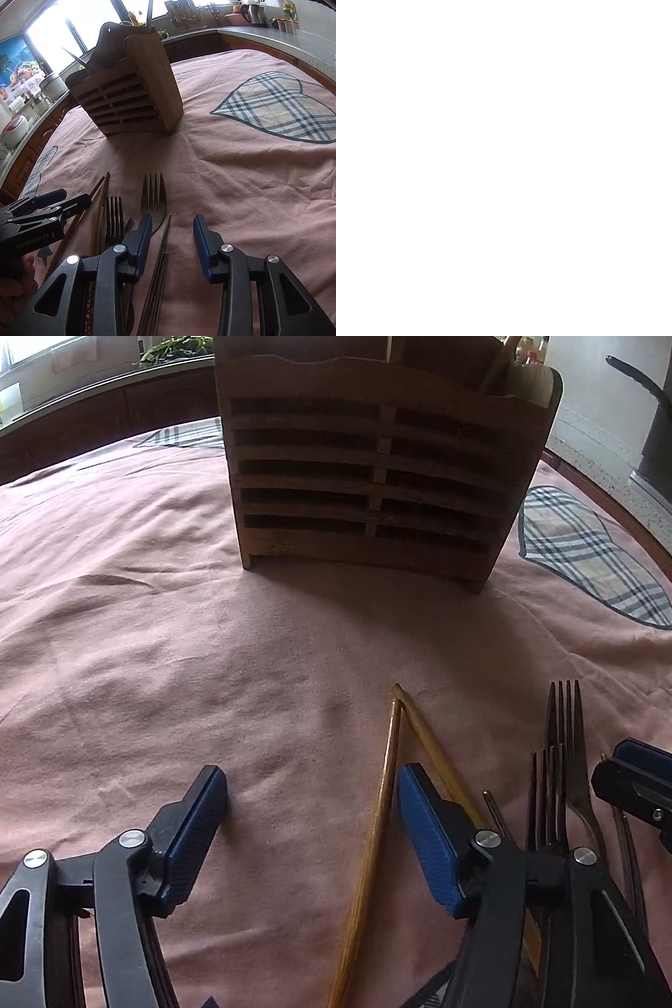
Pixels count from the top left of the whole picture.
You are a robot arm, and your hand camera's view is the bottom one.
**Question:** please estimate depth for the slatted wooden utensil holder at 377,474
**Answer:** 14.1 cm

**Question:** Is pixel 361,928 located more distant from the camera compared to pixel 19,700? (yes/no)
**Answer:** No

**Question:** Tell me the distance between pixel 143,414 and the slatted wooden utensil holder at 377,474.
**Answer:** 116.0 cm

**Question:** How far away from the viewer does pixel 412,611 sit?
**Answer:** 17.4 cm

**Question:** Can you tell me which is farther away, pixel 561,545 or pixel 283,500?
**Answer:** Pixel 561,545

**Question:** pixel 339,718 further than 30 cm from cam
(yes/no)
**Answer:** No

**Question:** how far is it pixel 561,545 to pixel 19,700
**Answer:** 38.3 cm

